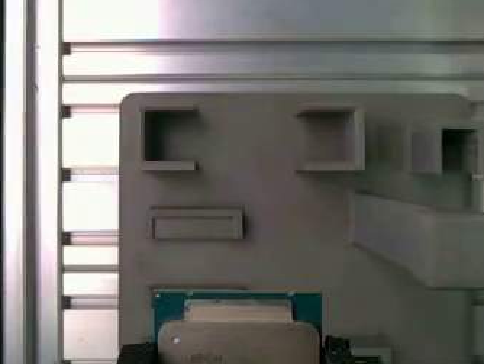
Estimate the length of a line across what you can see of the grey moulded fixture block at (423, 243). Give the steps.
Actual size ≈ 2.7 cm
Edges: (418, 278), (429, 208)
Size in pixels = √((429 - 418)² + (278 - 208)²) = 71 px
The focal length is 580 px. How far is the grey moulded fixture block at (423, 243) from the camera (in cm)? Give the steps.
Distance = focal length × actual size / size in pixels = 580 × 2.7 / 71 = 22.1 cm
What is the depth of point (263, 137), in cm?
35.5
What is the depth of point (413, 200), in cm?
35.4
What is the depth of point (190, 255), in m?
0.351
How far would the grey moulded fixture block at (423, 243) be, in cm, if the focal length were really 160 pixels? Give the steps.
Distance = focal length × actual size / size in pixels = 160 × 2.7 / 71 = 6.1 cm
